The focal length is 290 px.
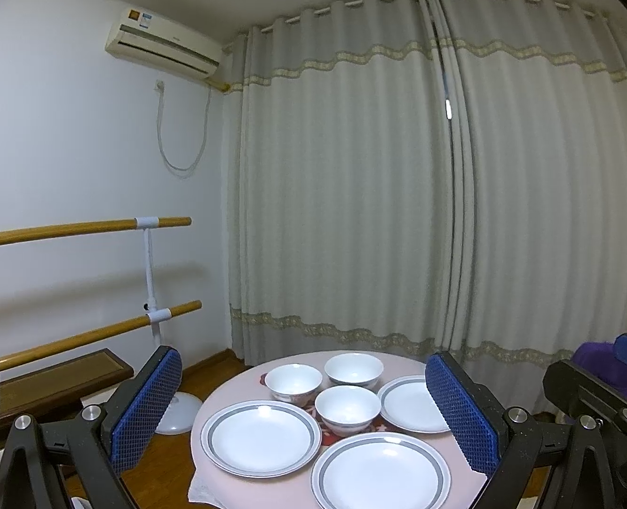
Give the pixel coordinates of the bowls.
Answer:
[347, 409]

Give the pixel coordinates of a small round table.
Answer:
[216, 484]

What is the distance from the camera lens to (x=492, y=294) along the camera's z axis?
43.50 inches

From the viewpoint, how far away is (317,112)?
4.706 feet

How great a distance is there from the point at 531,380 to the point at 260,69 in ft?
7.206

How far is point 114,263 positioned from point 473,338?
1.638 metres

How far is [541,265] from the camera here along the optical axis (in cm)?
97.3

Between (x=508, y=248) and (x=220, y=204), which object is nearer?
(x=508, y=248)

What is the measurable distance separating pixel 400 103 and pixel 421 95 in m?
0.110

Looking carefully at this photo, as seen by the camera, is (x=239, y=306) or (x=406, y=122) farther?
(x=239, y=306)

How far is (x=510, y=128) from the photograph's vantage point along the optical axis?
3.147ft

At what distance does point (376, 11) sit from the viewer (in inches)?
44.36

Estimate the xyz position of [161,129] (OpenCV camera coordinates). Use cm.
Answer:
(-77.8, -65.8, 132.8)

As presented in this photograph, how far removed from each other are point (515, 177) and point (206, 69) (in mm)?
1678

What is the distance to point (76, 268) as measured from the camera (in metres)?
0.999

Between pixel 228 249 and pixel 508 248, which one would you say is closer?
pixel 508 248

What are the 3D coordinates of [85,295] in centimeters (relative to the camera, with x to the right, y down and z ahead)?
(-99.0, 17.4, 103.2)

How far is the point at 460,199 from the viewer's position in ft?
3.680

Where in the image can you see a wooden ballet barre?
[57, 232]

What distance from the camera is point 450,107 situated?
1.080m
